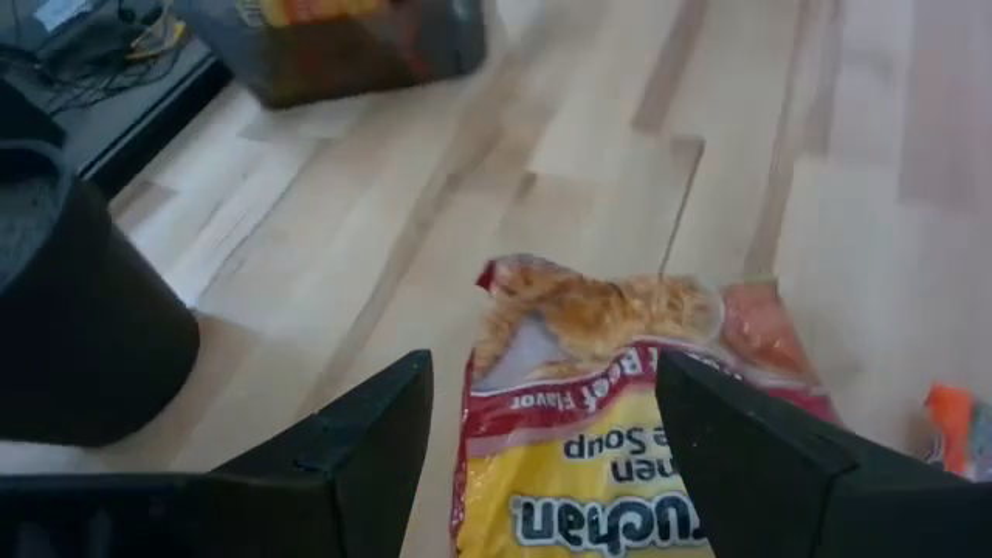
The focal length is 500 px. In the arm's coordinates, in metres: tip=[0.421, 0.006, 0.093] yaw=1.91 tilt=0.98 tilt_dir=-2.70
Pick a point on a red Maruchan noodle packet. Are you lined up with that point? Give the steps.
Red Maruchan noodle packet: pixel (569, 489)
Spot straight below the gripper: (562, 445)
Gap right in the picture ≈ 0.001 m
Gap up in the picture ≈ -0.012 m
Picture right, in the arm's axes = (cos(yaw), sin(yaw)) = (cos(1.91), sin(1.91)) = (-0.333, 0.943)
Picture up, in the arm's axes = (-sin(yaw), cos(yaw)) = (-0.943, -0.333)
Move = gap right × picture right + gap up × picture up = 0.001 × (-0.333, 0.943) + (-0.012) × (-0.943, -0.333) = (0.011, 0.005) m
Target = tip + move = (0.421, 0.006) + (0.011, 0.005) = (0.432, 0.011) m
Distance to move = √(0.011² + 0.005²) = 0.012 m
Lined up (within 0.02 m)? 0.012 < 0.02, so yes
